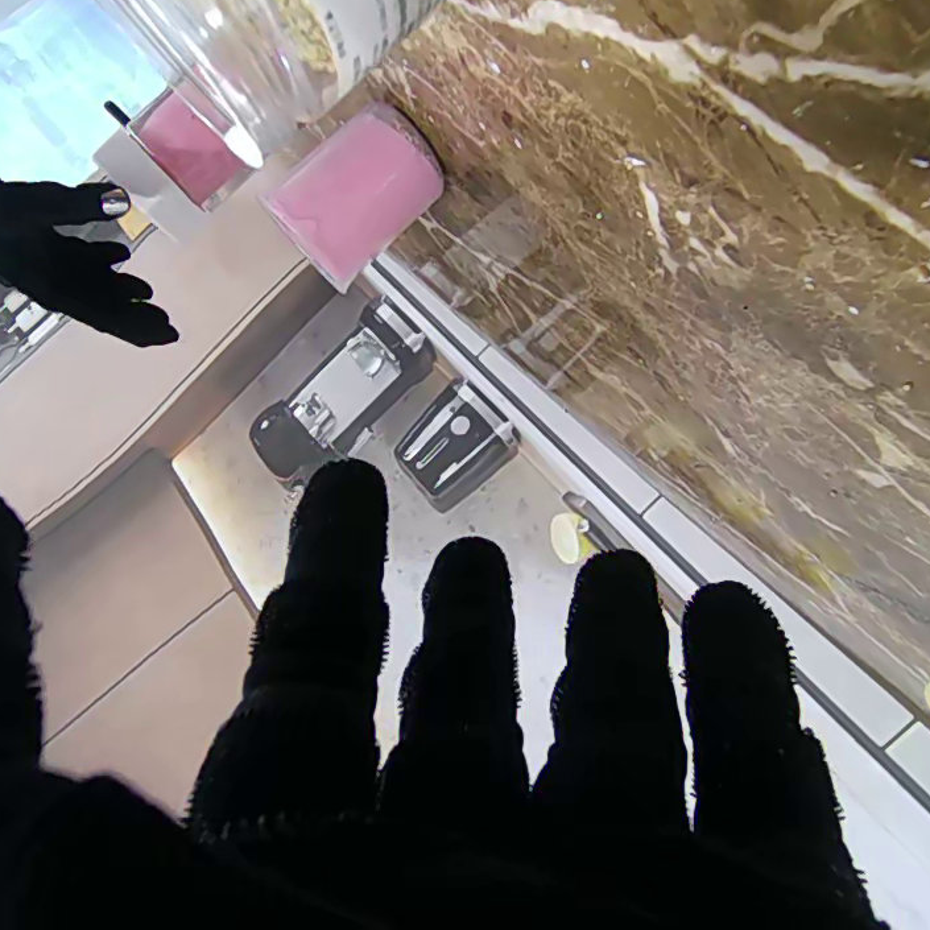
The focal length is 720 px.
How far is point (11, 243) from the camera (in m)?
0.445
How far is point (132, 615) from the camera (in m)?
0.802
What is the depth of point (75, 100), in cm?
257.4
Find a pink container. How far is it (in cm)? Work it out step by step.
Location: (367, 182)
Edges: (319, 147), (399, 234)
Apparent span = sqrt((399 - 319)^2 + (234 - 147)^2) = 118 px
Actual span: about 5.7 cm
Depth = focal length * actual span / apparent span = 720 * 5.7 / 118 = 34.8 cm
